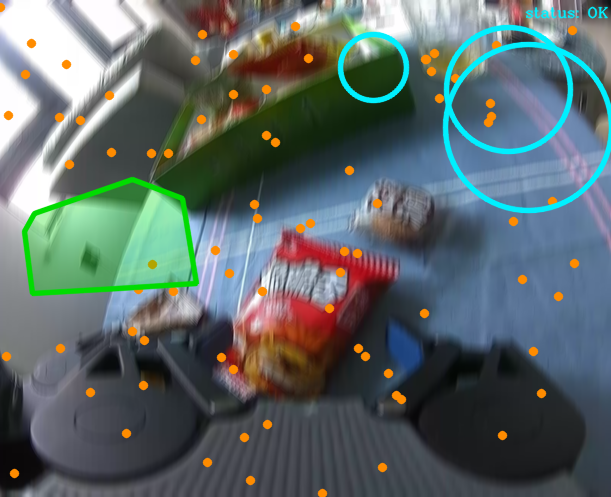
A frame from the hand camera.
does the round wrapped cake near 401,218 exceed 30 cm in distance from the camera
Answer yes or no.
no

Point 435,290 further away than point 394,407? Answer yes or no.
yes

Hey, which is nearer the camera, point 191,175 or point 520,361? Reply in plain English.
Pretty sure it's point 520,361.

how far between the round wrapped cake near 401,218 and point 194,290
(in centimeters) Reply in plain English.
Approximately 19.0 cm.

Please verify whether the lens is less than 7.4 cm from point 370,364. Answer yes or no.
no

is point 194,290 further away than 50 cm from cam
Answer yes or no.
no

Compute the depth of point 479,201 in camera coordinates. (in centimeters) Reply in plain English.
Roughly 16.4 cm from the viewpoint.

